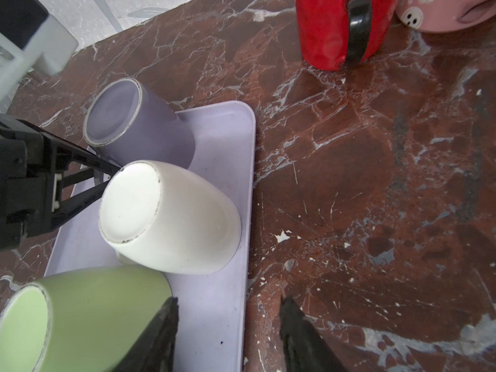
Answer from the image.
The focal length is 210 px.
If a box is put right beside the white ceramic mug @ [169, 221] on its left-hand side in the picture, is it horizontally closer to the pale green ceramic mug @ [71, 323] than the white ceramic mug @ [169, 221] is?
Yes
From the camera's view, which side of the white ceramic mug @ [169, 221] should you push, left or right, to slide it away from the pale green ceramic mug @ [71, 323]?
Left
If the wrist rolled 180 degrees so the camera is upside down, would the lavender ceramic mug @ [133, 128] show up to the left or right of the red mug @ [330, 36]?
Right
To focus on the white ceramic mug @ [169, 221] instead of the lavender ceramic mug @ [133, 128], should a photographer set the lens nearer or farther?
Nearer
Sweeping a ruler's edge top-to-bottom across the picture, which object does it meet first, the red mug @ [330, 36] or the pale green ceramic mug @ [71, 323]?
The red mug
To avoid crossing, the arm entering from the image's right edge should take which object, the red mug @ [330, 36] or the lavender ceramic mug @ [133, 128]?
The red mug
